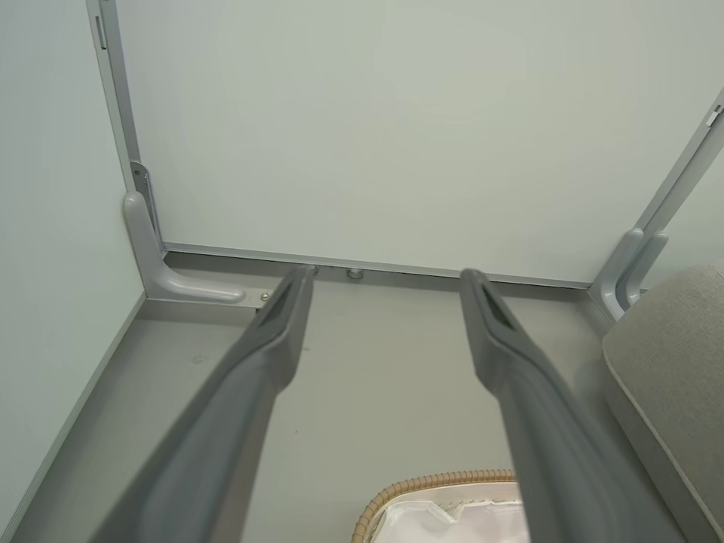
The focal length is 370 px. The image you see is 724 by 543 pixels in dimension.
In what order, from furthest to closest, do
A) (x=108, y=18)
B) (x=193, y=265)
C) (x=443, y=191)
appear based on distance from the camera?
(x=193, y=265)
(x=443, y=191)
(x=108, y=18)

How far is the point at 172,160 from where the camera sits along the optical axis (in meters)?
0.60

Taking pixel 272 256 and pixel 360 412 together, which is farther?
pixel 272 256

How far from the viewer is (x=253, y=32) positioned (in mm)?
490

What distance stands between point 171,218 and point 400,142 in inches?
17.10

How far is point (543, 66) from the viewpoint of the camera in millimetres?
536

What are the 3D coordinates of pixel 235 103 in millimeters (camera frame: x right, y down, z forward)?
(-191, -256, 550)

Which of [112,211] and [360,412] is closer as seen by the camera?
[112,211]

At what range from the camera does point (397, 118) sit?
576mm

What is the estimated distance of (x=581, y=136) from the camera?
24.01 inches

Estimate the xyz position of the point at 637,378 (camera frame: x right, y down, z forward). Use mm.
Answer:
(416, 161, 528)

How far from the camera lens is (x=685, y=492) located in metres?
0.45

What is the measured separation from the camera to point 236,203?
658 millimetres

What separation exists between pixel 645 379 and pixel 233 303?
651mm

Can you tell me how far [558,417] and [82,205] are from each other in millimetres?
505

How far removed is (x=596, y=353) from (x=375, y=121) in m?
0.66

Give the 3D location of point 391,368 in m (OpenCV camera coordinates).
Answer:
(0.055, 0.174, 0.661)

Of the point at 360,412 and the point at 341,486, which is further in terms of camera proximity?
the point at 360,412

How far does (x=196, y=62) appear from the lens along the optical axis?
51.1 cm

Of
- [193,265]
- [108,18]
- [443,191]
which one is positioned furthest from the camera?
[193,265]

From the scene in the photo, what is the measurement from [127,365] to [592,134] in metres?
0.87

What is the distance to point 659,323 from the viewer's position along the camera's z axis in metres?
0.51

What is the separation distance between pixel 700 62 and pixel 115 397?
1.06 meters
